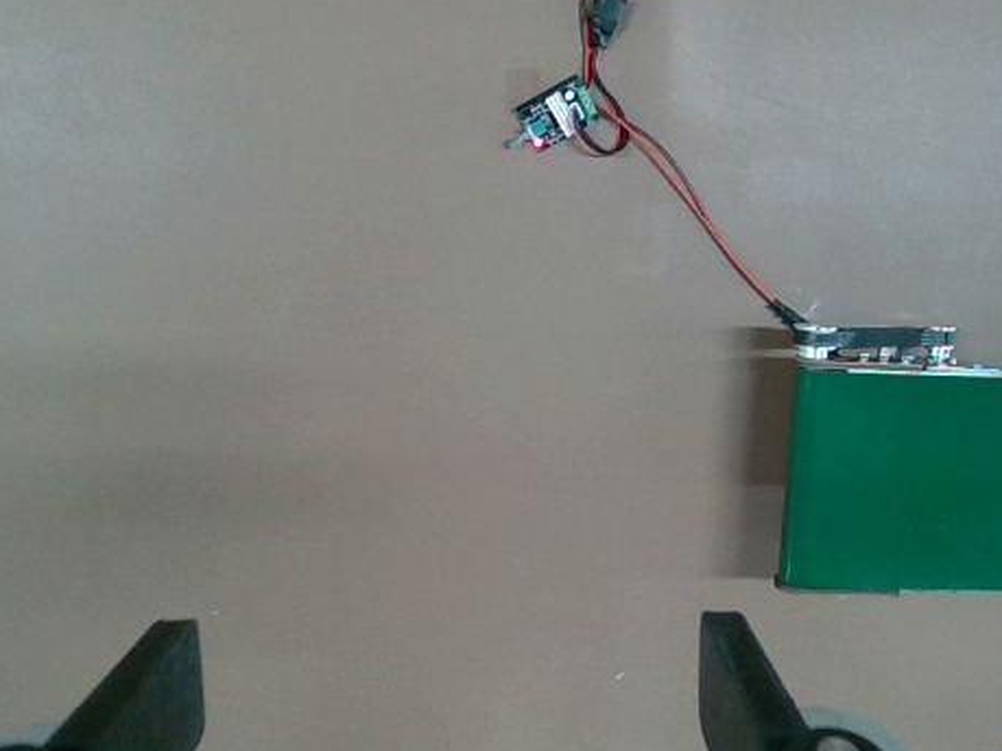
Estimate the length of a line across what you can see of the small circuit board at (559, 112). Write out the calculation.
True span ≈ 6.6 cm
Edge pixels: (506, 143), (590, 95)
Apparent span = √((590 - 506)² + (143 - 95)²) = 97 px
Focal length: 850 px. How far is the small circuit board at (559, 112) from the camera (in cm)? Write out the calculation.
Distance = focal length × true span / apparent span = 850 × 6.6 / 97 = 57.8 cm
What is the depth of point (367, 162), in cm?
58.9
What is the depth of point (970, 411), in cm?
55.6
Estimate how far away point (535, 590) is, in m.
0.628
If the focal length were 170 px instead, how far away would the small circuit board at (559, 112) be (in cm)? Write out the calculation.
Distance = focal length × true span / apparent span = 170 × 6.6 / 97 = 11.6 cm
